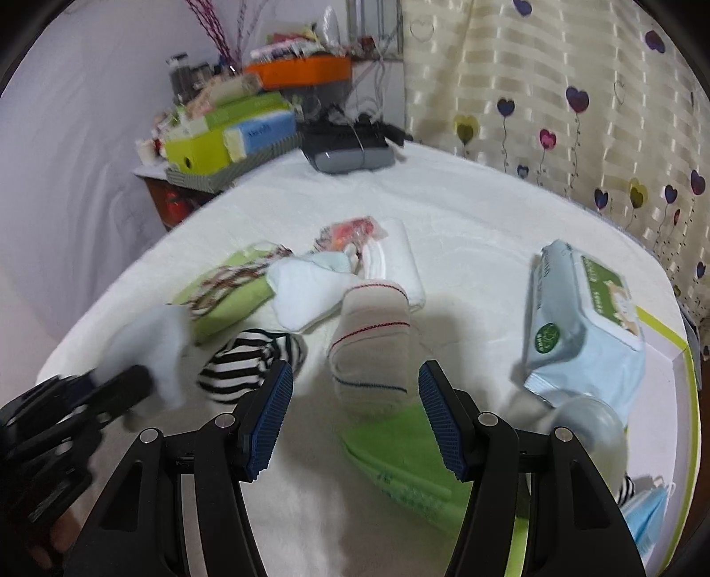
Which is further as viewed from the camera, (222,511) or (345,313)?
(345,313)

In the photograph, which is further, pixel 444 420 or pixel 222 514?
pixel 444 420

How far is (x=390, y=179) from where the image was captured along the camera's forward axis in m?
0.368

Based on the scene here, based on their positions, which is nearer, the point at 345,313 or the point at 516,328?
the point at 345,313

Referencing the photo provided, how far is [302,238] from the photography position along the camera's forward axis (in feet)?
0.924

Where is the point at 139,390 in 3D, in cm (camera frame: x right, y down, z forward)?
(-11.2, 4.9, 10.4)

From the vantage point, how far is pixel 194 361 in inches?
7.35

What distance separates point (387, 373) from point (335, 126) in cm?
37.0

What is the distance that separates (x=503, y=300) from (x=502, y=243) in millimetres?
88

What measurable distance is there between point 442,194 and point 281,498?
14.71 inches

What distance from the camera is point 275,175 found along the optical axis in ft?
1.316

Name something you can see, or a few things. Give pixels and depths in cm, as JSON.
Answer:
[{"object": "cream red-striped sock roll", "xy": [373, 342], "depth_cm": 14.8}]

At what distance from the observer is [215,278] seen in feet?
0.625

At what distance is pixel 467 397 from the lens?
0.088 meters

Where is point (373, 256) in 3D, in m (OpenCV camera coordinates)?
(0.017, -0.034, 0.223)

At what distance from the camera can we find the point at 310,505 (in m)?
0.123

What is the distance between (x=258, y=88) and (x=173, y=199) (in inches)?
22.25

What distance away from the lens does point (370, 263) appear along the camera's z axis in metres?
0.221
